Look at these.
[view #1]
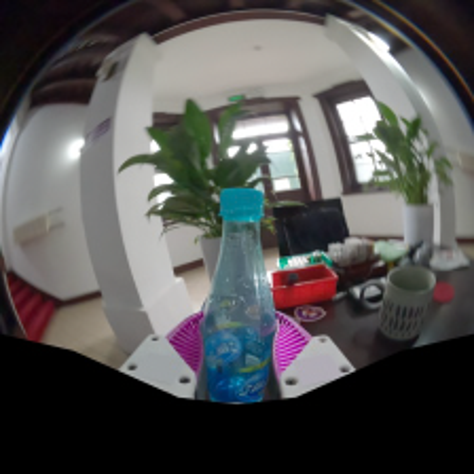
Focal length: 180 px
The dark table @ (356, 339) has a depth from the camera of 0.20 m.
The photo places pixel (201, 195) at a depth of 0.43 m.
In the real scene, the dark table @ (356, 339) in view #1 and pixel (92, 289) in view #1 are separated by 3.10 m, point to point.
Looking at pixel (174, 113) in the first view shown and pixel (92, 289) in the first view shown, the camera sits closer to pixel (92, 289) in the first view shown.
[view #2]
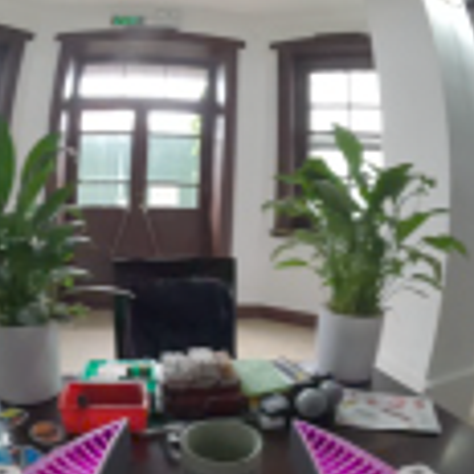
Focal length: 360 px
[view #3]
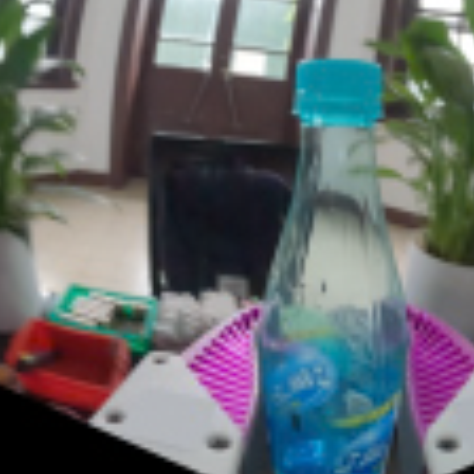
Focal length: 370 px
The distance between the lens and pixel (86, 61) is 2.73 m.
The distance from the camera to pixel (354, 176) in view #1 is 2.65 m.
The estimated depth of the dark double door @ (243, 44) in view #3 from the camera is 3.03 m.
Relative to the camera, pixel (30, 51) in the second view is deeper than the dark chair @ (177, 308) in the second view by 1.67 m.
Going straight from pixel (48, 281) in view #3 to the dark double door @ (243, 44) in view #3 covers 2.61 m.
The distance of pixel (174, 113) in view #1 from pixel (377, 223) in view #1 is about 4.18 m.
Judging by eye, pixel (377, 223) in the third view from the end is 2.42 m from the camera.
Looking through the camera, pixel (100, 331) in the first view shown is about 1.30 m away.
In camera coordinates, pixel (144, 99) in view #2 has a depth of 3.44 m.
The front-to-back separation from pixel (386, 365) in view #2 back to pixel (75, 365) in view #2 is 0.66 m.
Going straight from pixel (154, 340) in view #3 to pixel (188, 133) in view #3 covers 3.12 m.
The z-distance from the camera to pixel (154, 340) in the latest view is 0.42 m.
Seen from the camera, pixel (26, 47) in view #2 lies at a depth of 2.72 m.
